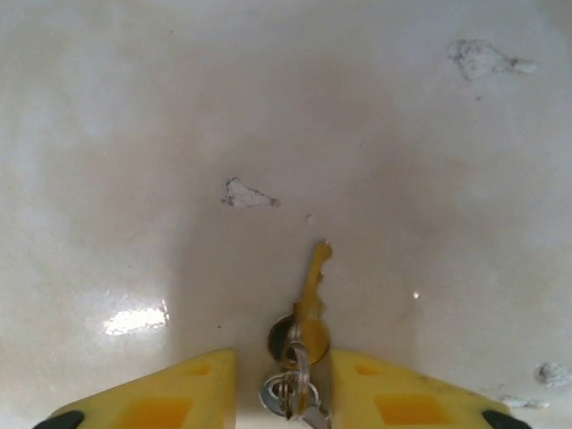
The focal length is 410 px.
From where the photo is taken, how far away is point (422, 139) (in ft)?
0.260

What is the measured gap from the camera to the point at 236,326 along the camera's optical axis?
90 mm

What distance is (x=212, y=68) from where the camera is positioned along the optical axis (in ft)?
0.251

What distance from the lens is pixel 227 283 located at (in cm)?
8.8

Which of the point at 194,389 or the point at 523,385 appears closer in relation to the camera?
the point at 194,389

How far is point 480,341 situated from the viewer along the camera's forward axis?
90mm

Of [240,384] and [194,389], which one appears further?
[240,384]

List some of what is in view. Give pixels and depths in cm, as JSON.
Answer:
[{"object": "key", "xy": [310, 283], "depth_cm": 8.7}]

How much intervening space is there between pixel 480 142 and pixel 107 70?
7.4 cm

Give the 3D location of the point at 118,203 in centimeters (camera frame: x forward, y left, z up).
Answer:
(8.3, 3.5, 0.2)

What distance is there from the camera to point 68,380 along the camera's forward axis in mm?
95

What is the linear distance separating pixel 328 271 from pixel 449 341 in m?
0.032

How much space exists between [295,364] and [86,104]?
7.0 cm

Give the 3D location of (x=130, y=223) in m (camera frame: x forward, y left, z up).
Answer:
(0.085, 0.033, -0.002)

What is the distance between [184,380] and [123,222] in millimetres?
34

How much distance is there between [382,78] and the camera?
77 mm

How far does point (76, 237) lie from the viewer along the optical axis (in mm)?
86
